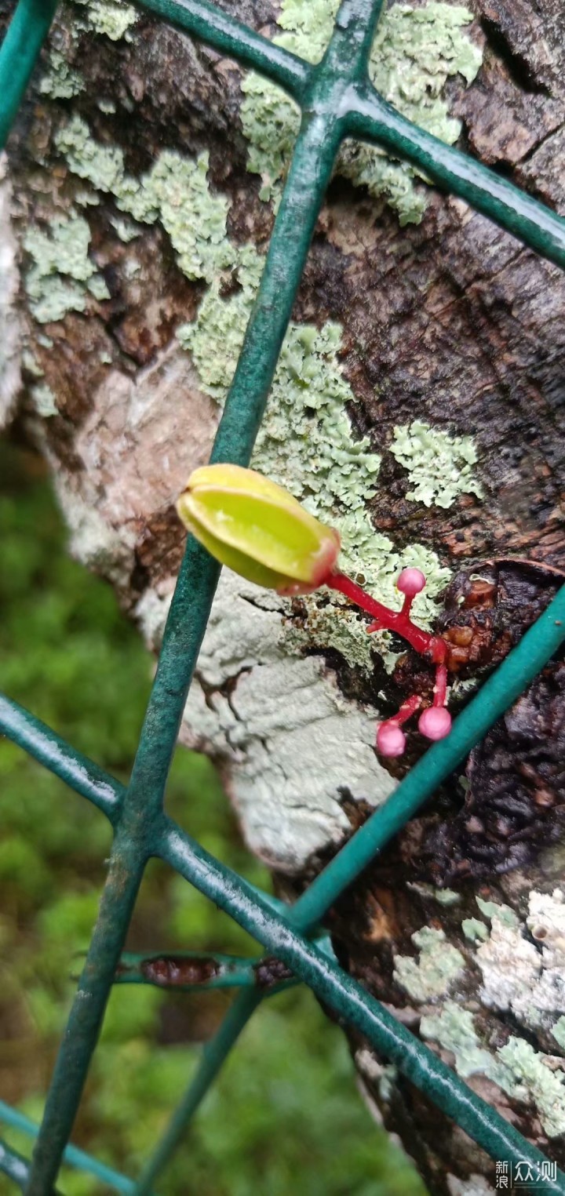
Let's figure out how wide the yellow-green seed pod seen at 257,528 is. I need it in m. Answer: It measures about 0.007 meters.
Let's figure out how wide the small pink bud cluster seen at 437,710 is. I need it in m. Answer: It measures about 0.006 meters.
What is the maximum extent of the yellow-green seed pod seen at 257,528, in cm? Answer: Somewhere around 1.3 centimeters.
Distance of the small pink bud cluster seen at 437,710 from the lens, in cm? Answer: The camera is 8.7 centimeters from the small pink bud cluster seen at 437,710.
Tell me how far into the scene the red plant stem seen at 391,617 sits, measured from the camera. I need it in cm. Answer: Looks like 8.8 centimeters.
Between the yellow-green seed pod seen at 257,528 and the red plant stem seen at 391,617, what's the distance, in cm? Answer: Around 1.6 centimeters, point to point.
